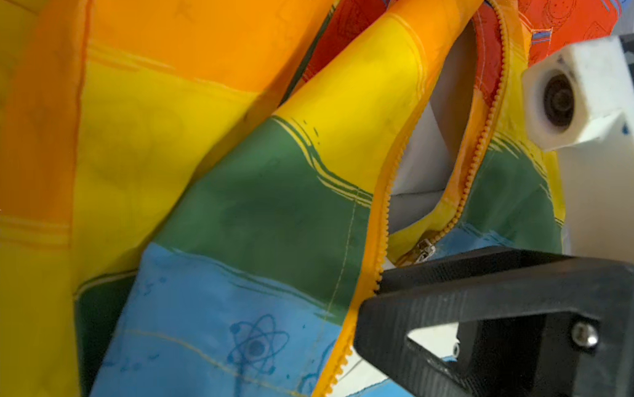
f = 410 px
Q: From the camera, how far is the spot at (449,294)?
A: Around 4.5 inches
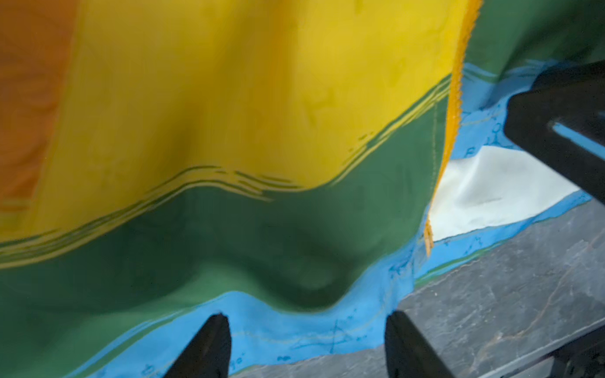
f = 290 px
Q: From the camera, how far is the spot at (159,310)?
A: Around 4.4 inches
